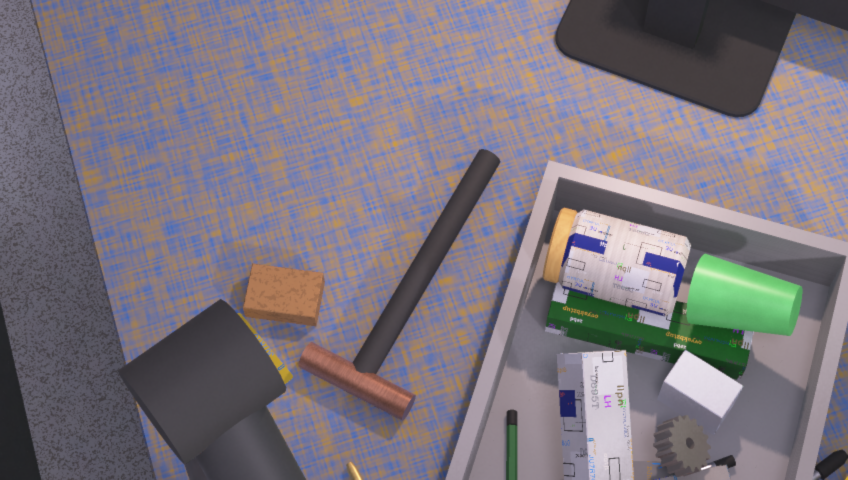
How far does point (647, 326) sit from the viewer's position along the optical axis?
4.771 feet

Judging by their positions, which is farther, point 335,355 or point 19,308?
point 19,308

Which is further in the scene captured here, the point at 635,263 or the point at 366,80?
the point at 366,80

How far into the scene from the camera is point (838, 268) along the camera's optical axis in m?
1.471

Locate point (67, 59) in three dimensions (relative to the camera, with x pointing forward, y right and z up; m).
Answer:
(1.631, -0.368, 0.186)

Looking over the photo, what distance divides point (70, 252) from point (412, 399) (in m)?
1.177

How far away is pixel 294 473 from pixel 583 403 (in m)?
0.611

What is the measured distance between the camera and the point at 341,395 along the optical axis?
1.473 meters

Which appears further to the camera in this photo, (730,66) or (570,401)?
(730,66)

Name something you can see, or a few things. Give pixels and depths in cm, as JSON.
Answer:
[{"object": "plug", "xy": [830, 464], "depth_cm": 142.4}, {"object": "jar", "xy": [616, 260], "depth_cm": 140.6}]

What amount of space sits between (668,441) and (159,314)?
19.58 inches

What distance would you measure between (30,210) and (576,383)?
141.1cm

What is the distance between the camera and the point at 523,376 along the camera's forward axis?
1.476 m

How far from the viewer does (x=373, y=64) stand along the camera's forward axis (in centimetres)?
162.3

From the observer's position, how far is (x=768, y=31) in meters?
1.621

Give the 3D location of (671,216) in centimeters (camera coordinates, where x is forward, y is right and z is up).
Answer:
(148.3, 23.2, 2.2)

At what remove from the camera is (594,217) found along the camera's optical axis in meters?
1.428

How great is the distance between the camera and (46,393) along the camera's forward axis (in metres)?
2.389
